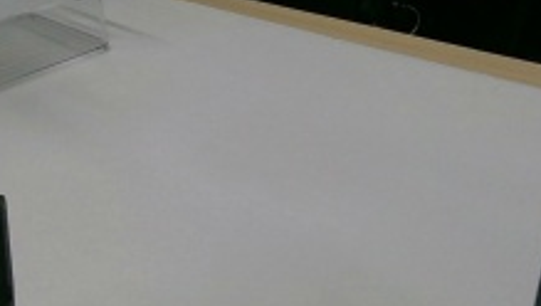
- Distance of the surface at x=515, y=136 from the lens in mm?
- 337 mm
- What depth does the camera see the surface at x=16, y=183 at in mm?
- 295 mm
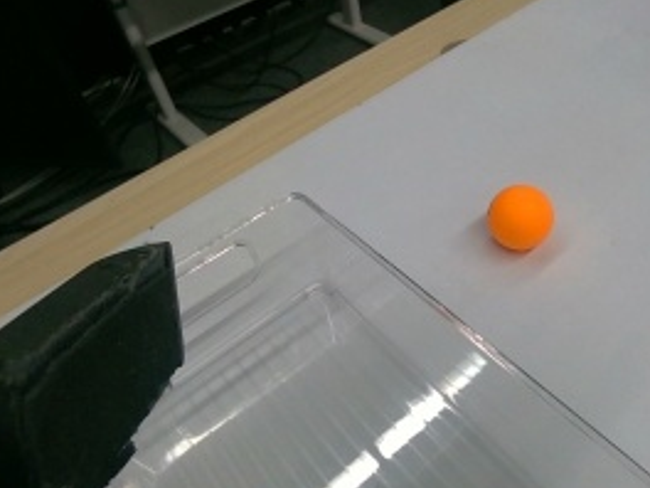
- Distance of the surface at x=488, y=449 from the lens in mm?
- 257 mm
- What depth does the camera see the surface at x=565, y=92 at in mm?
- 430 mm
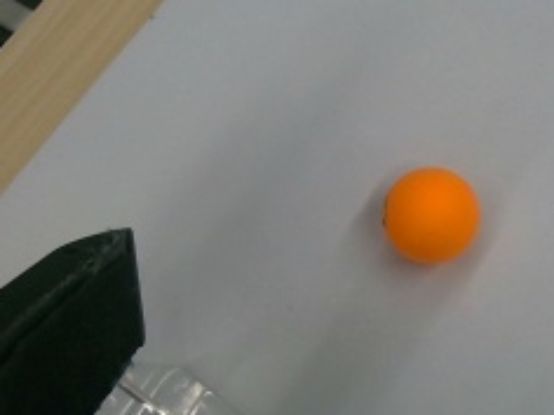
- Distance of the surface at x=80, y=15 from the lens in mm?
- 348 mm
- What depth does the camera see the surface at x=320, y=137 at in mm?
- 258 mm
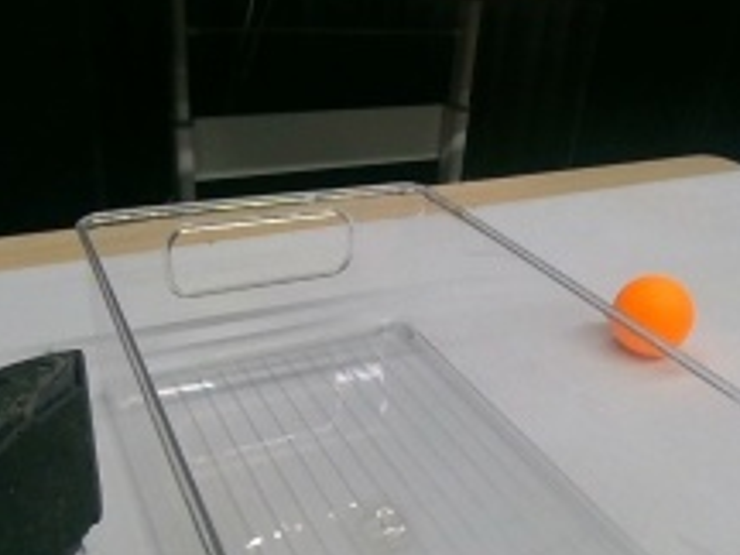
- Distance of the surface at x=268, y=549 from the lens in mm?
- 251 mm
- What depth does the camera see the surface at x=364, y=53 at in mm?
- 1986 mm
